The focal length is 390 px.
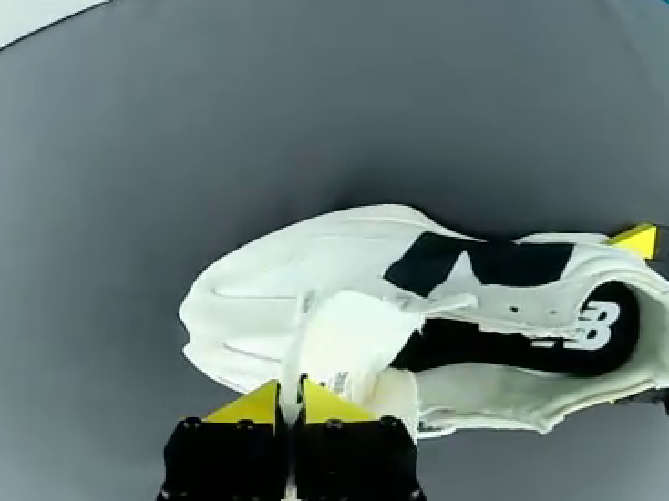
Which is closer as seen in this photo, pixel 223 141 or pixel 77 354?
pixel 223 141

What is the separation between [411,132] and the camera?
224 mm

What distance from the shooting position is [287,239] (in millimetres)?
202

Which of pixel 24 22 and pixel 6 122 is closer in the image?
pixel 24 22

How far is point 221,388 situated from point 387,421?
0.189 meters

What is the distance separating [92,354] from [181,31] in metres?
0.250

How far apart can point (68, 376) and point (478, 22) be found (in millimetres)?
412

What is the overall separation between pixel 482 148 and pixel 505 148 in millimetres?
17

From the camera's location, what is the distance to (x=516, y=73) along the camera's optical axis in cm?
21.7

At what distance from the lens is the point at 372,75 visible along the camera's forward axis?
8.67 inches

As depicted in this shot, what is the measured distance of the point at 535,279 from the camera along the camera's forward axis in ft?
0.519

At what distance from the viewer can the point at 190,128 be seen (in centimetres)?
22.7

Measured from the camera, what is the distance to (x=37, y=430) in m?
0.264

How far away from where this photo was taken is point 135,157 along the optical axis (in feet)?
0.753

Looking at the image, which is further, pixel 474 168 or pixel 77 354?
pixel 77 354

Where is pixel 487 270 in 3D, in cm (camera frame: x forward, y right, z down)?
(16.9, 7.1, 1.0)

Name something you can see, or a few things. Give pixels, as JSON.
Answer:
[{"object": "tongue", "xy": [343, 345]}]

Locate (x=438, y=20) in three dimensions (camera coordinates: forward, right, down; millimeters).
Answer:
(214, 72, -148)
